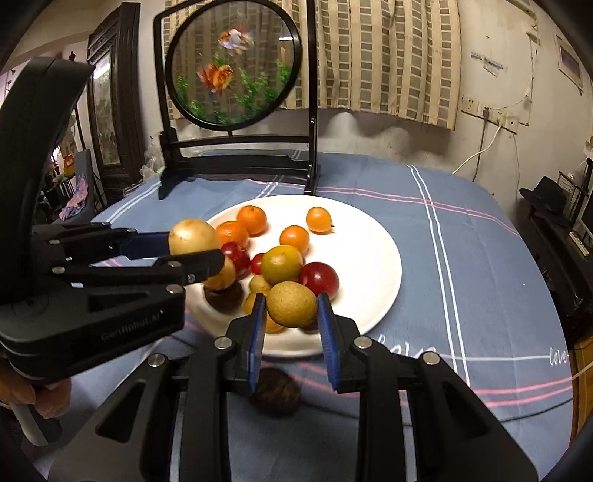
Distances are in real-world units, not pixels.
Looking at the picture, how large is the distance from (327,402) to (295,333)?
0.073 meters

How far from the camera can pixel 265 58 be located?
307mm

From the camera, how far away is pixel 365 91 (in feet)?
2.381

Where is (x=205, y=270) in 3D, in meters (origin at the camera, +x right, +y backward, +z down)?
(-0.052, -0.127, 0.017)

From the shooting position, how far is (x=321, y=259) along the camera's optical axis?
28.1cm

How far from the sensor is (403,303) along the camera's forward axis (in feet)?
0.730

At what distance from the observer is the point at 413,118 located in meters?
0.676

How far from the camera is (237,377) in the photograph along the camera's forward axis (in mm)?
63

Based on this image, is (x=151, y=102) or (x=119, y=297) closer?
(x=119, y=297)

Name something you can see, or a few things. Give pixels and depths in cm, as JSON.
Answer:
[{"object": "white plate", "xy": [374, 260], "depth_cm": 26.3}, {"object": "black stand", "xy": [234, 67], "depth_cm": 32.5}, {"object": "small yellow-brown fruit", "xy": [291, 304], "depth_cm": 11.0}, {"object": "dark wrinkled fruit", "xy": [276, 395], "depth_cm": 13.7}]

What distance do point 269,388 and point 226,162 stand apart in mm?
445

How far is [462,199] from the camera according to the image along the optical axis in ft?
1.210

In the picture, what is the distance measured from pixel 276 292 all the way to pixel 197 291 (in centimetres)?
14.9

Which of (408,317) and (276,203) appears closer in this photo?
(408,317)

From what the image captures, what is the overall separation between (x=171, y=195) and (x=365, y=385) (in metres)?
0.515

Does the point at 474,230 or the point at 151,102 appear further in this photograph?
the point at 151,102

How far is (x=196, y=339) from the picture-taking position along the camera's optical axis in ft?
0.659

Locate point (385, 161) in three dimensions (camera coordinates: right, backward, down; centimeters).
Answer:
(23.3, -52.0, -20.5)
